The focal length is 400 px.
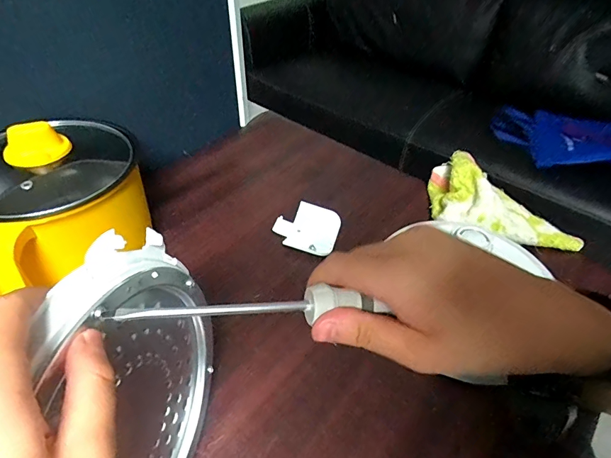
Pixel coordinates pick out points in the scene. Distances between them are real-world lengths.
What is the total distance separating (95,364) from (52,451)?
0.035m

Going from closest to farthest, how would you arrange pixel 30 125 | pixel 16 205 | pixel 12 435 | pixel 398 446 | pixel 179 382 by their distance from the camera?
pixel 12 435 < pixel 179 382 < pixel 398 446 < pixel 30 125 < pixel 16 205

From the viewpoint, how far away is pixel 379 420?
0.351 metres

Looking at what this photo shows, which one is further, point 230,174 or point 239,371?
point 230,174

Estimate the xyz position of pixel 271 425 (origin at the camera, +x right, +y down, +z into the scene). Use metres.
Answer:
(-0.029, 0.169, 0.348)

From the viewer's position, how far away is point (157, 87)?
0.602 metres

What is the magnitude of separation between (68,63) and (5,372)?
542mm

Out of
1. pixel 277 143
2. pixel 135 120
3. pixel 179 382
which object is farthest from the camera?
pixel 277 143

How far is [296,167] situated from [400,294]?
1.501ft

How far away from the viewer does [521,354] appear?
188mm

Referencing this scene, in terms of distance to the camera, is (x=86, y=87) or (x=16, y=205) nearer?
(x=16, y=205)

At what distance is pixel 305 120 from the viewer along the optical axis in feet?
2.728

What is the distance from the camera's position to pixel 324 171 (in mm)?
604

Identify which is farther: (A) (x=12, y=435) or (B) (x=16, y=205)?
(B) (x=16, y=205)

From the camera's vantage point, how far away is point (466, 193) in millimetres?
532

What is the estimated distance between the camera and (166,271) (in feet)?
0.866

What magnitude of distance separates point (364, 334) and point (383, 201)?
363 mm

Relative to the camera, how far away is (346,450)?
338 millimetres

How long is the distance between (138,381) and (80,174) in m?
0.326

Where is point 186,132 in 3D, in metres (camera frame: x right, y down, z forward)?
(-0.190, -0.154, 0.643)

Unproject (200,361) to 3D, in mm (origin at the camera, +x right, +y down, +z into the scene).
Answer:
(-83, 104, 318)

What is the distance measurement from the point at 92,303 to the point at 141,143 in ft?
1.588

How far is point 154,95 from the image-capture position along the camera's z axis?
0.606 m
